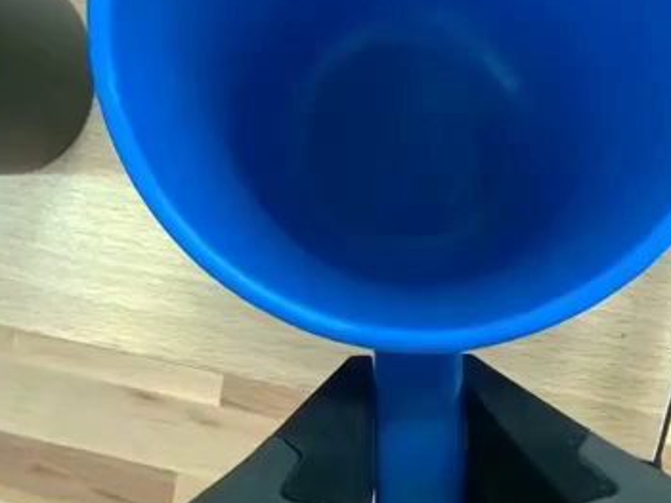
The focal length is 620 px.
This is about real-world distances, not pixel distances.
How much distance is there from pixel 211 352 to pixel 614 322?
117 millimetres

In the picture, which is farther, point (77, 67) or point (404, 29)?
point (77, 67)

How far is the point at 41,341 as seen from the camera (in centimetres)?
36.0

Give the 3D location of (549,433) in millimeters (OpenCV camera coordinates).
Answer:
(26, 22, 73)

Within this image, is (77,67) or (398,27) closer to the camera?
(398,27)

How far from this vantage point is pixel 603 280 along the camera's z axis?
0.067 metres

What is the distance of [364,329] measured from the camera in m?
0.067

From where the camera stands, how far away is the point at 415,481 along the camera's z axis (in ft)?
0.296

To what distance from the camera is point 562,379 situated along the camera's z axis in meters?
0.174

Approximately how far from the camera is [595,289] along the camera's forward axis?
6.7 cm

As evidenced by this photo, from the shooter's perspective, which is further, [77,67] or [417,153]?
[77,67]

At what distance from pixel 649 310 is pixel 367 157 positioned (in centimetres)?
9.3

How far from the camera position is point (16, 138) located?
164 mm

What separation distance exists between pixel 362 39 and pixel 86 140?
3.74 inches

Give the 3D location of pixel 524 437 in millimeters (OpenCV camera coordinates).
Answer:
(22, 22, 72)

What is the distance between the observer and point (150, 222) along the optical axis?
0.612ft

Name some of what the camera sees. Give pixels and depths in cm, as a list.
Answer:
- blue mug (423, 121): 13.8 cm
